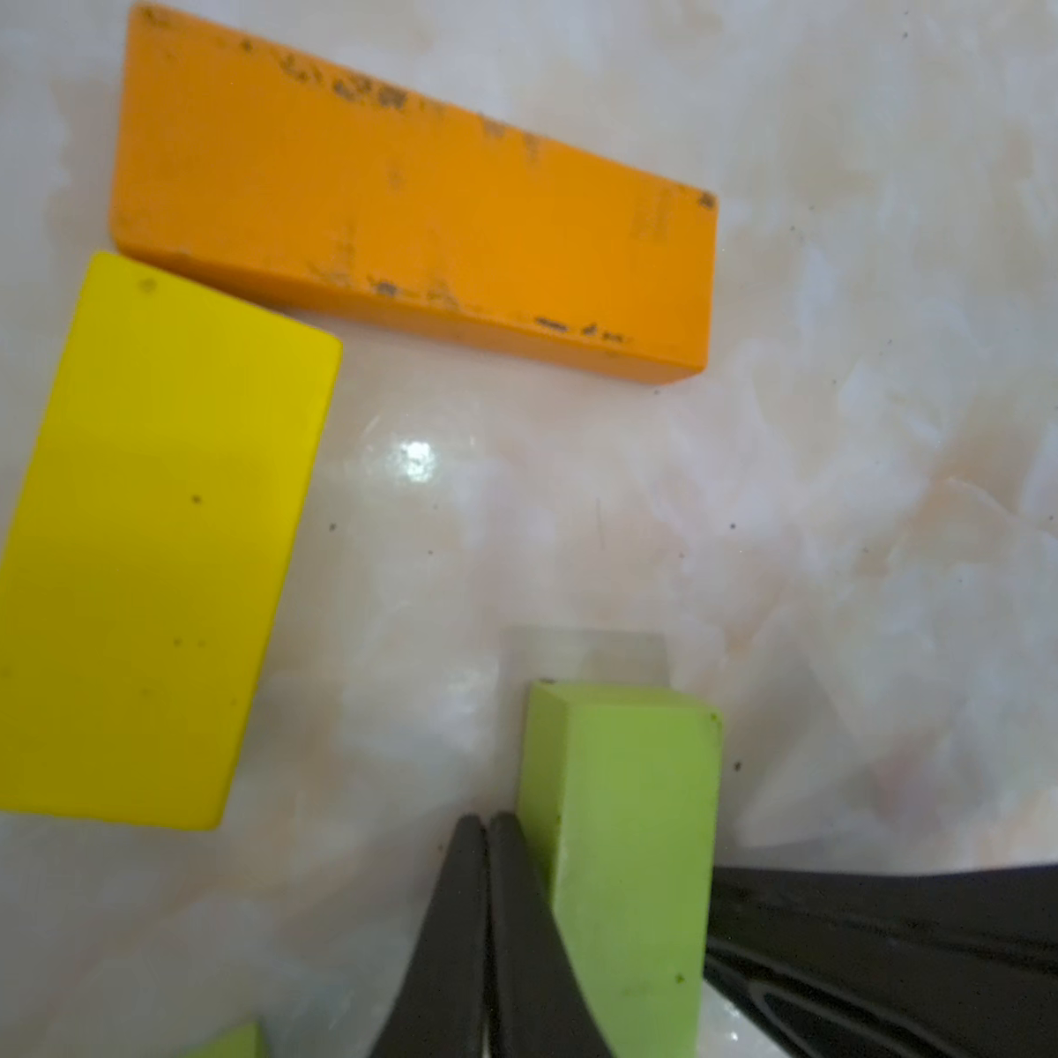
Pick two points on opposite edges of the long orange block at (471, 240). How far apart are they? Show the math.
Real span ≈ 8.5 cm
Edge pixels: (120, 123), (709, 320)
Span in the image = √((709 − 120)² + (320 − 123)²) = 621 px
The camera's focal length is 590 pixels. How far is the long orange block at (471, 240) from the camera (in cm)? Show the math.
Depth = focal length × real span ÷ span in the image = 590 × 8.5 ÷ 621 = 8.1 cm
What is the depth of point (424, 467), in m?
0.095
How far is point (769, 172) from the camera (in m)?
0.119
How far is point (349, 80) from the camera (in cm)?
7.8
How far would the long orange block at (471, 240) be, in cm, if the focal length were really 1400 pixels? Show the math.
Depth = focal length × real span ÷ span in the image = 1400 × 8.5 ÷ 621 = 19.2 cm
